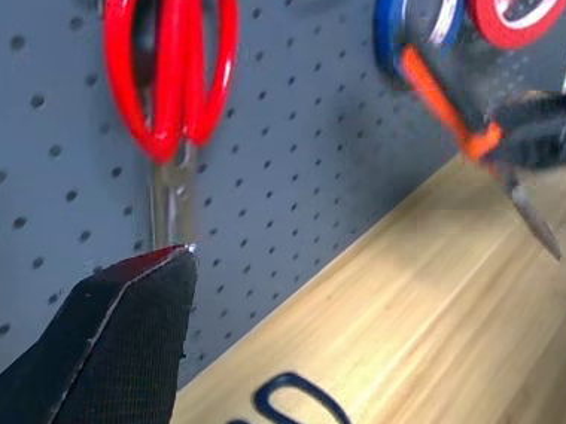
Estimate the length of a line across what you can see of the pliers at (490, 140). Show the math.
Physical size ≈ 2.5 cm
Endpoints: (469, 159), (504, 129)
Size in the image = √((504 − 469)² + (159 − 129)²) = 46 px
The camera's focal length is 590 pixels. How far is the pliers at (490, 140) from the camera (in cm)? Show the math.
Distance = focal length × physical size ÷ size in the image = 590 × 2.5 ÷ 46 = 32.1 cm
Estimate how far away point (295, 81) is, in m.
0.372
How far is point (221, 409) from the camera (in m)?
0.378
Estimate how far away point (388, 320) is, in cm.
43.3
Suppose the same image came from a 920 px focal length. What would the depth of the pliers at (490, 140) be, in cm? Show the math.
Distance = focal length × physical size ÷ size in the image = 920 × 2.5 ÷ 46 = 50.0 cm
